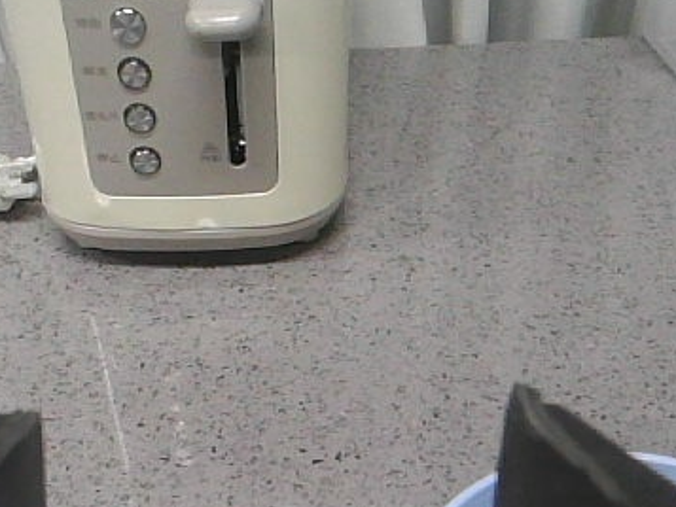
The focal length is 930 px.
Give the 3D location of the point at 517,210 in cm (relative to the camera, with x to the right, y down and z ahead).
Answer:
(9.1, -2.2, 48.2)

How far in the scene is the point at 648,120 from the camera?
0.560 m

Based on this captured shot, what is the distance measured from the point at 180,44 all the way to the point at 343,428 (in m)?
0.164

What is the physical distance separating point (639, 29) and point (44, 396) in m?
0.481

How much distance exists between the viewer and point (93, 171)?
40.3cm

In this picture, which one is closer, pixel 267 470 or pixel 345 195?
pixel 267 470

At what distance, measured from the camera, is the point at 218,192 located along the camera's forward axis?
41.0cm

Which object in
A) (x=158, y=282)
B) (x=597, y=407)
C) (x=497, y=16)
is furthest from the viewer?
(x=497, y=16)

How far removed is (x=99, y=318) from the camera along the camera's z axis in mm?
411

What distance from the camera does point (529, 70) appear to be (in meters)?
0.616

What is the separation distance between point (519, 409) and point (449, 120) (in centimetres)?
46.9

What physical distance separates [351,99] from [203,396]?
0.890 feet

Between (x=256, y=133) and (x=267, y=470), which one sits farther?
(x=256, y=133)

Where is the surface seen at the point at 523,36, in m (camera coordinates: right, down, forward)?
(0.133, -0.156, 0.682)

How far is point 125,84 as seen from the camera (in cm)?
37.7

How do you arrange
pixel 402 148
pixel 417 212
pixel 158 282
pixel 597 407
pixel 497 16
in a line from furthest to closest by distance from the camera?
1. pixel 497 16
2. pixel 402 148
3. pixel 417 212
4. pixel 158 282
5. pixel 597 407

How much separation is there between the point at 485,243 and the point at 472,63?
209 millimetres

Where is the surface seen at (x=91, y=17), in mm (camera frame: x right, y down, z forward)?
(-97, -93, 360)

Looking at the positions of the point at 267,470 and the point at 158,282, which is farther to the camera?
the point at 158,282

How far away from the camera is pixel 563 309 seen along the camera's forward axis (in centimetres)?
41.8

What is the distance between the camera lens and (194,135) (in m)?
0.391

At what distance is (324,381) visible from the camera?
0.380 meters
